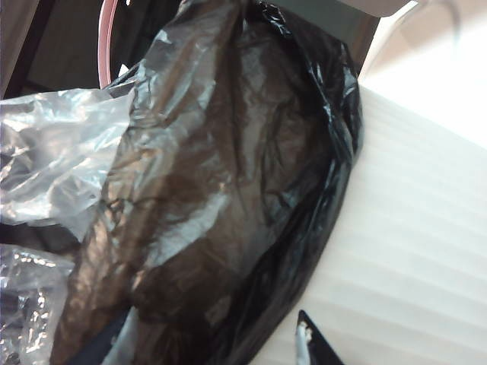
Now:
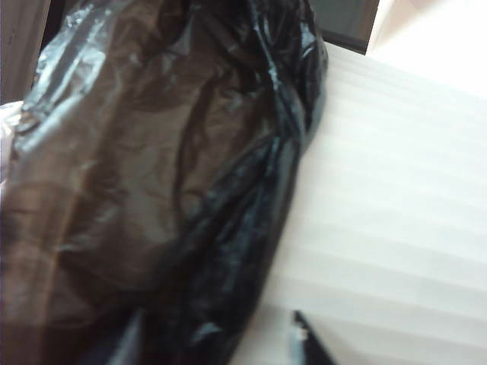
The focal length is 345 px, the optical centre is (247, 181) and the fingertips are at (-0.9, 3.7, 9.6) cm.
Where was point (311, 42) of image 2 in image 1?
[353, 83]
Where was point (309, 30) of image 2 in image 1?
[350, 72]
